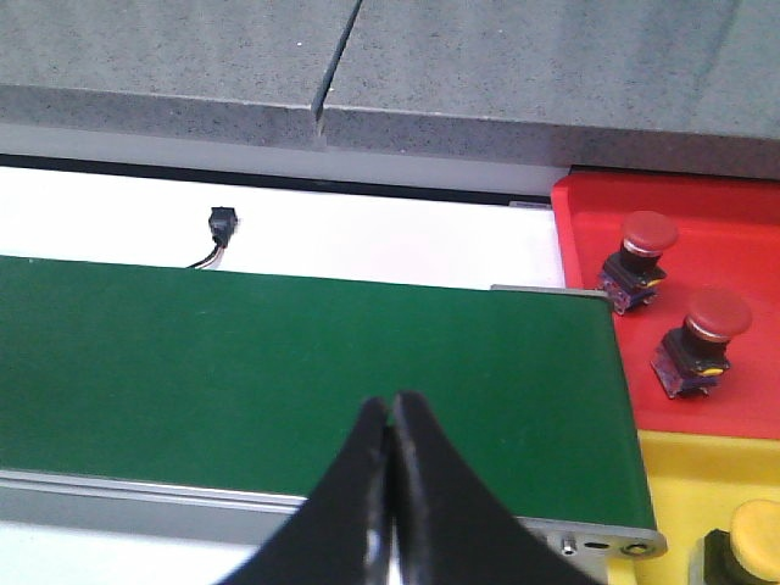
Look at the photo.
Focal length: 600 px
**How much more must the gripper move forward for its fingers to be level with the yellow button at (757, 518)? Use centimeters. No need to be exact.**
13 cm in the pointing direction.

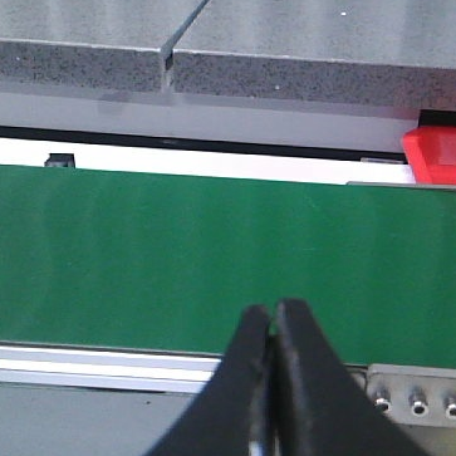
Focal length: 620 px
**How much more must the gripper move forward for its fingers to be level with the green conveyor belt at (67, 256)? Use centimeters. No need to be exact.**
17 cm in the pointing direction.

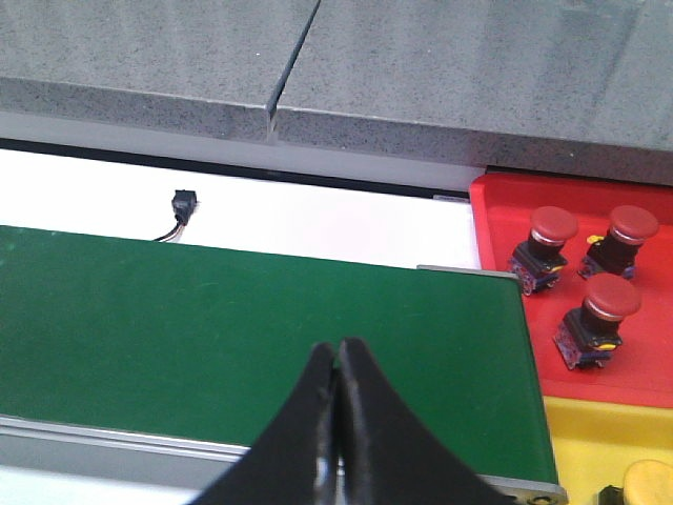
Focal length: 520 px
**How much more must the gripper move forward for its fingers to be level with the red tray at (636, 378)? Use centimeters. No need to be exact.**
25 cm in the pointing direction.

